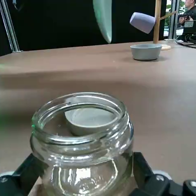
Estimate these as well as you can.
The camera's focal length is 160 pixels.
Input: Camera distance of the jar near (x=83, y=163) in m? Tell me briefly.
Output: The depth is 0.111 meters.
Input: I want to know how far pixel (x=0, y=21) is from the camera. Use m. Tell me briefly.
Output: Roughly 1.038 meters from the viewpoint.
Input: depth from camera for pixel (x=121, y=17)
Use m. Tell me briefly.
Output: Approximately 1.073 meters.
